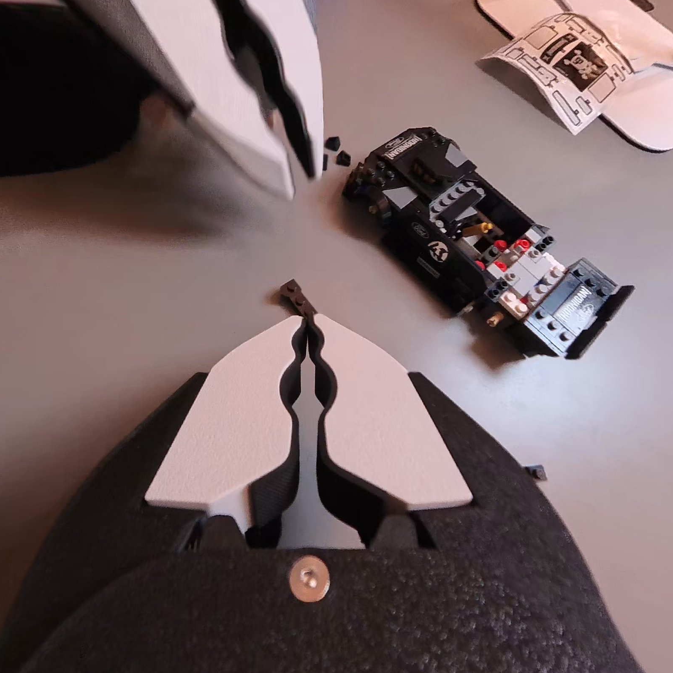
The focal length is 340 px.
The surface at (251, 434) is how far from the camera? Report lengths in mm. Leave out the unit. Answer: 75
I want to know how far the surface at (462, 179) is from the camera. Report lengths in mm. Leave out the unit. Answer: 213
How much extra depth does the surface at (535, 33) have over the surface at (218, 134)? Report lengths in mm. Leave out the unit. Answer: 172
